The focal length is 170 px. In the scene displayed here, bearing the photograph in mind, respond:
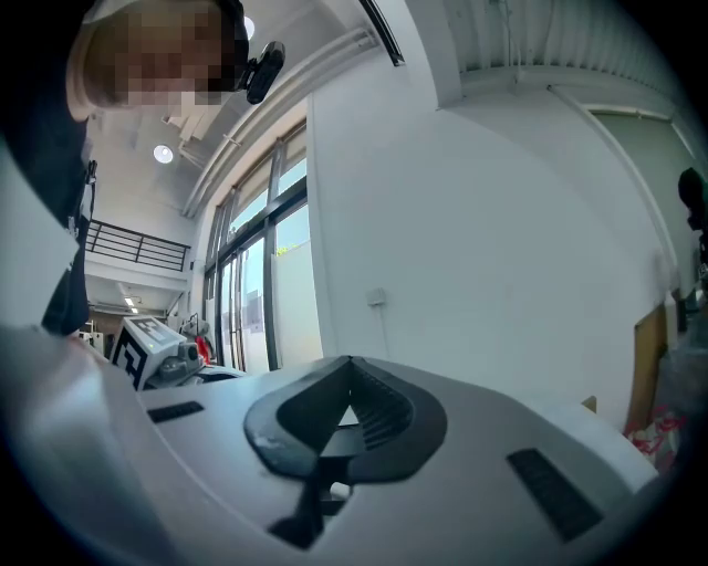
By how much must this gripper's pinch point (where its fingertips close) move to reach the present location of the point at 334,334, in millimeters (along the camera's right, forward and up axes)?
(-98, 806, -265)

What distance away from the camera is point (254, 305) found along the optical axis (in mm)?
1856

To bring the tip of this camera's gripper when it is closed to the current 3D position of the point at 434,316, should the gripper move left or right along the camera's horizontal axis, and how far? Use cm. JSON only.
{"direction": "right", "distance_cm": 36.8}

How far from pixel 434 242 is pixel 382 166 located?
0.621 m

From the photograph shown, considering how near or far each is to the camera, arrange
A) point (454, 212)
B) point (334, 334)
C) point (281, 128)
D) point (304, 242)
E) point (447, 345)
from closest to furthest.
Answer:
point (447, 345), point (454, 212), point (334, 334), point (304, 242), point (281, 128)

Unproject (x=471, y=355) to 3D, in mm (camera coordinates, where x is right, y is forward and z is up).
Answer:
(502, 585, -329)

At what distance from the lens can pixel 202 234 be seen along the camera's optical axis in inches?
121.35

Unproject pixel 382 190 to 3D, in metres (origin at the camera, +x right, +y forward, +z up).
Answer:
(0.172, 0.922, 0.521)

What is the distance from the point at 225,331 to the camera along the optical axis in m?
2.204

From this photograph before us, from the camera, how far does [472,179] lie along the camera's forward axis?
67.8 cm

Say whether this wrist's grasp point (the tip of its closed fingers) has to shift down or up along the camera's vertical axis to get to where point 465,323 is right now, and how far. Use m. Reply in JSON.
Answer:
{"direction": "down", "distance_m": 0.141}

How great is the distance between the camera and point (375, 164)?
977 mm

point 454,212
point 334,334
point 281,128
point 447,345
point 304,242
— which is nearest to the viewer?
point 447,345

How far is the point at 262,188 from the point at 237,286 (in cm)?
165.9

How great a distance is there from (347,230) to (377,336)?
630mm

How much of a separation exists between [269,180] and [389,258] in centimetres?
238.8

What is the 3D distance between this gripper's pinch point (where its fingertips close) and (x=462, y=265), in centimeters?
75.4

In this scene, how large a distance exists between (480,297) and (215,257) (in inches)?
155.80

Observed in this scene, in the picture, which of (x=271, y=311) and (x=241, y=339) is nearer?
(x=271, y=311)

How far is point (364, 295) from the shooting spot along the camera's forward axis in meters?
0.872

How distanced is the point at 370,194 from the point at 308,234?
33.81 inches

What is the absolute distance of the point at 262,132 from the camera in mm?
2332

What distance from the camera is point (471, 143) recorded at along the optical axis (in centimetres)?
68.9

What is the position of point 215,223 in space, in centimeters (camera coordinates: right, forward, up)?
(-335.9, 328.1, 132.1)

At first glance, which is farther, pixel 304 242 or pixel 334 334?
pixel 304 242

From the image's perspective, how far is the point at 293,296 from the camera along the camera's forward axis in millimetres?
1551

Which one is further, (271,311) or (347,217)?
(271,311)
